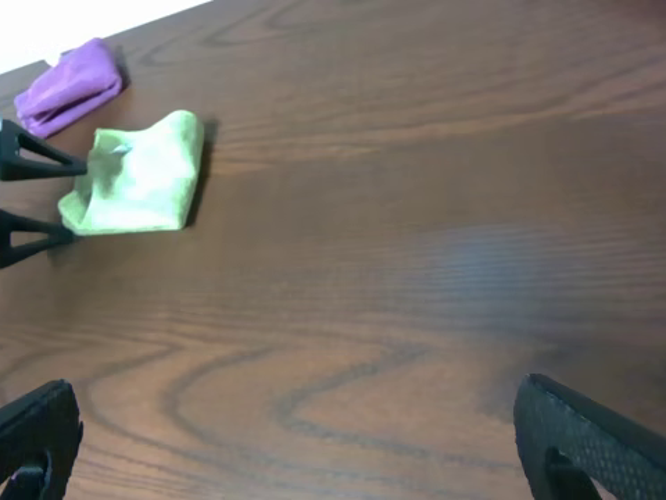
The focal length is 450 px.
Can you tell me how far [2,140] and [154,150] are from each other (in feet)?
0.437

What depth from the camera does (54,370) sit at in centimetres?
38.7

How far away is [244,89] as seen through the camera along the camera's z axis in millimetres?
509

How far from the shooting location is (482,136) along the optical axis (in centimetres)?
37.6

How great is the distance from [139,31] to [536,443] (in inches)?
30.77

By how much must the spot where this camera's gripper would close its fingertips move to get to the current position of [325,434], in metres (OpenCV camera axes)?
(0.005, 0.085, 0.199)

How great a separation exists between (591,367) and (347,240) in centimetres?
18.0

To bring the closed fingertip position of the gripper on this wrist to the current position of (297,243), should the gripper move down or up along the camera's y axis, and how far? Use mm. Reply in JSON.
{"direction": "up", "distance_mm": 40}

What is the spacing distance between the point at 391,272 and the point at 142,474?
235 mm

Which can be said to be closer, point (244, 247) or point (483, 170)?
point (483, 170)

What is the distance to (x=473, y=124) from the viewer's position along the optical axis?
38.5cm

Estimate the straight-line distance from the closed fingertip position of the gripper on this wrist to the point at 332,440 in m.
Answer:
0.215

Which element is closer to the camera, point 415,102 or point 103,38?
point 415,102

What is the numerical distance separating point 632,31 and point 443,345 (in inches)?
11.88

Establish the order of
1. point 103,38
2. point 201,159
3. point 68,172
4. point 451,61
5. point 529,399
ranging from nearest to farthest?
point 529,399
point 68,172
point 451,61
point 201,159
point 103,38

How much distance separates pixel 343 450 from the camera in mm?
286

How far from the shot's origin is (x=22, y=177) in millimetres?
358

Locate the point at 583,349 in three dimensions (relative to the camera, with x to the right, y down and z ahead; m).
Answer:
(0.145, 0.058, 0.278)

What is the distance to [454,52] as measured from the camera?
0.434 meters

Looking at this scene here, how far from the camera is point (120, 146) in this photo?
474mm

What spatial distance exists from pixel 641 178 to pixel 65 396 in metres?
0.357

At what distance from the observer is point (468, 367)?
0.952ft

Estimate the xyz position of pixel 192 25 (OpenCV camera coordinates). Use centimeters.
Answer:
(-20.3, -32.4, 62.8)

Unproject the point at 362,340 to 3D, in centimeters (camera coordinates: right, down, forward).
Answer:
(2.0, 6.3, 31.9)

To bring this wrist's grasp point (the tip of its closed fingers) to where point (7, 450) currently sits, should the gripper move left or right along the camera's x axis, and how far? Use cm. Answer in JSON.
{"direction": "left", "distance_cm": 4.5}

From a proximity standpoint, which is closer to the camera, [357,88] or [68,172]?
[68,172]

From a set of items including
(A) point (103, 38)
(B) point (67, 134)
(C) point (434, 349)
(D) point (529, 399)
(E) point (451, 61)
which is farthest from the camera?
(A) point (103, 38)
